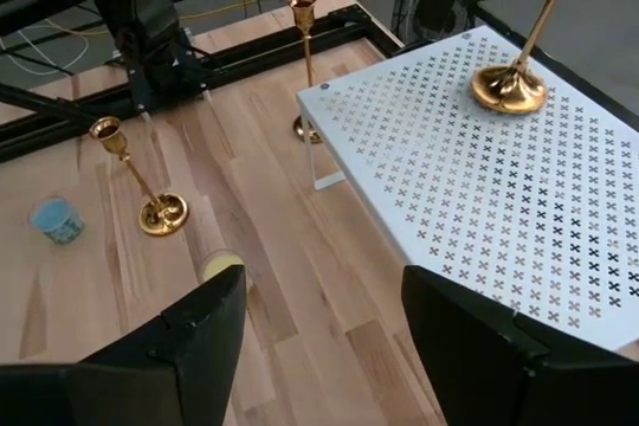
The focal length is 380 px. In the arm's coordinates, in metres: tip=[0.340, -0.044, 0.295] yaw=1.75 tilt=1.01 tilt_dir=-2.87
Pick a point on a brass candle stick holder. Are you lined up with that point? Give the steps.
Brass candle stick holder: pixel (162, 217)
Going straight down, the gripper lands: below the image
Offset right in the image ≈ -0.228 m
Offset up in the image ≈ 0.253 m
Image right, in the arm's axes = (cos(yaw), sin(yaw)) = (cos(1.75), sin(1.75)) = (-0.178, 0.984)
Image up, in the arm's axes = (-sin(yaw), cos(yaw)) = (-0.984, -0.178)
Move = offset right × image right + offset up × image up = -0.228 × (-0.178, 0.984) + 0.253 × (-0.984, -0.178) = (-0.208, -0.269) m
Goal = tip + move = (0.340, -0.044) + (-0.208, -0.269) = (0.132, -0.313) m
Length of the move = √((-0.208)² + (-0.269)²) = 0.340 m
Lined up (within 0.02 m)? 0.340 ≥ 0.02, so no
